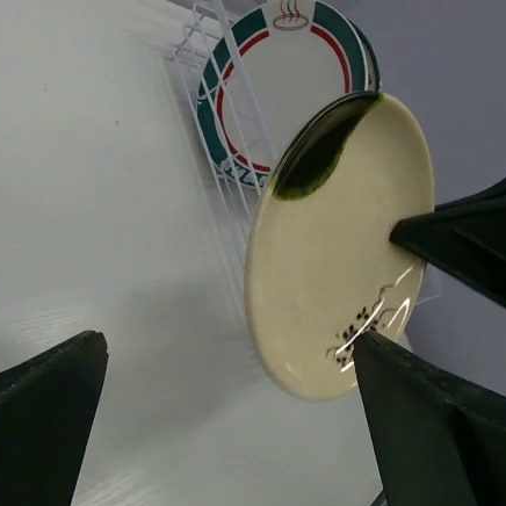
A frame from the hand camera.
Distance from the fingertips to the plate near (327, 277): 8.8 cm.
